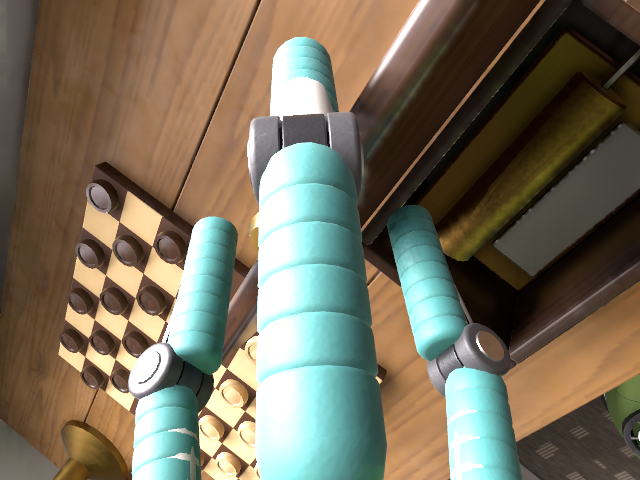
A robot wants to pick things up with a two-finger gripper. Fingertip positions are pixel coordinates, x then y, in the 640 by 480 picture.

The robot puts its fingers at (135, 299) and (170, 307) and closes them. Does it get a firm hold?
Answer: Yes

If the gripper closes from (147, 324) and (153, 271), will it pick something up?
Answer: Yes

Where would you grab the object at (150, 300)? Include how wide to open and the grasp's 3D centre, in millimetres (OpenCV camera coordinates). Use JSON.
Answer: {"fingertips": [[136, 278], [168, 322]], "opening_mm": 50, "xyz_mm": [-157, 57, 454]}

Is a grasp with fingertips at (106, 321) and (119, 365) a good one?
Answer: No

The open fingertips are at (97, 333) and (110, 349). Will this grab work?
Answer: No

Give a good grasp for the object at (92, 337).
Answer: [[90, 322], [118, 359]]

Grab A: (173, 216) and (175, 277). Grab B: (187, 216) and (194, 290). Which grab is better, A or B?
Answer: A

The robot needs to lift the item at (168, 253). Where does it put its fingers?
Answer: [[154, 221], [187, 272]]

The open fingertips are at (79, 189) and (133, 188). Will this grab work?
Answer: Yes

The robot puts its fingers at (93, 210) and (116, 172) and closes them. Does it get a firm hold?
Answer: Yes

